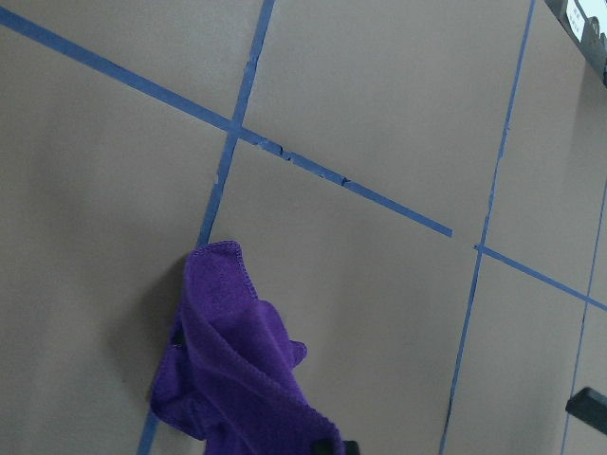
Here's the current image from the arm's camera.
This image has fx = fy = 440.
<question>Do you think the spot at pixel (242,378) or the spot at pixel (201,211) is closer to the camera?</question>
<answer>spot at pixel (242,378)</answer>
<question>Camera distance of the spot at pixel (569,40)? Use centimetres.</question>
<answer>73</answer>
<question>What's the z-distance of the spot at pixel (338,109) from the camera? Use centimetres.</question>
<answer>43</answer>
